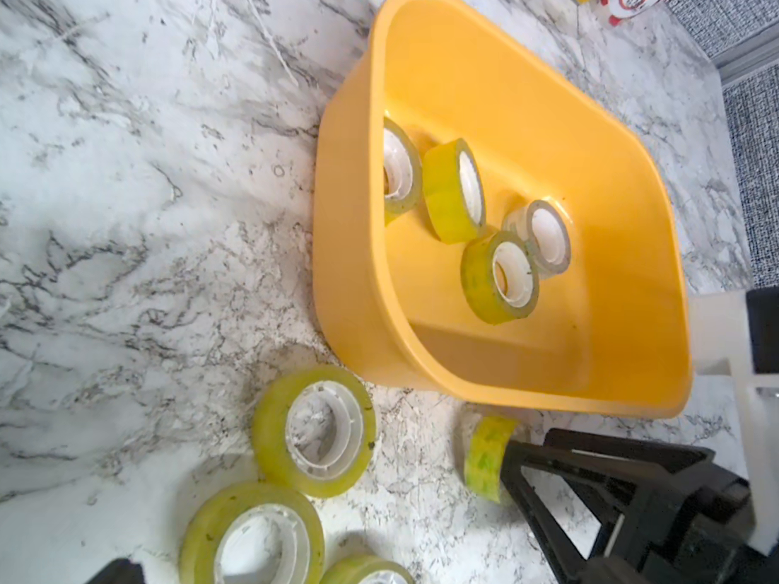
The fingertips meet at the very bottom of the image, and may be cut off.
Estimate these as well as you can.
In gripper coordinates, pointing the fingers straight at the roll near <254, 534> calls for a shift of 37mm to the left and 59mm down.
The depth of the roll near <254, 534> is 174mm.
